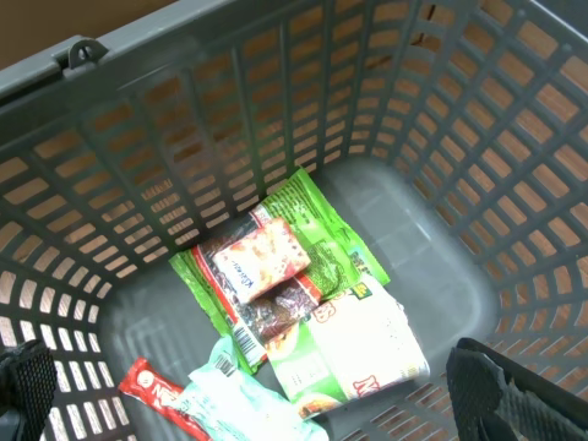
Input: Which half of the photo should I crop off to remove the part of the grey basket at column 76, row 167, left or right?
Output: left
Input: Suppose the left side of the image were blacked out. Would the part of the grey basket at column 76, row 167 be hidden?
Output: yes
